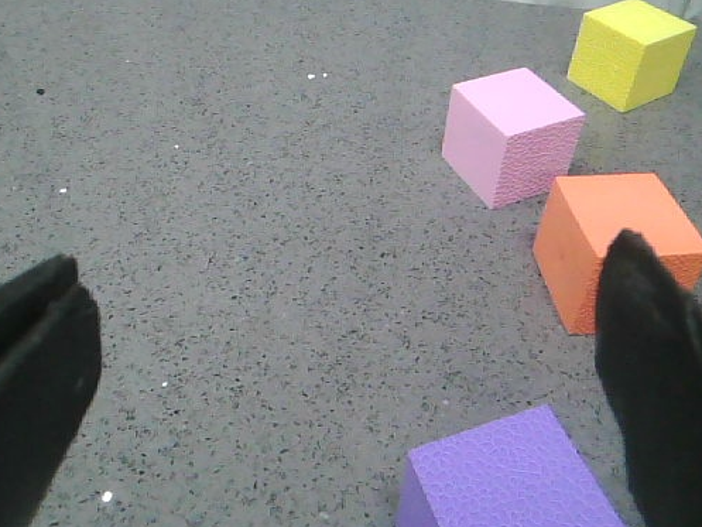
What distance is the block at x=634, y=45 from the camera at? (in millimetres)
515 mm
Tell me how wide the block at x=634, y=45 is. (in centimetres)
8.4 cm
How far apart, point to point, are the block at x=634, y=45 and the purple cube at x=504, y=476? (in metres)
0.366 m
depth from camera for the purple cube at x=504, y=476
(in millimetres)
246 mm
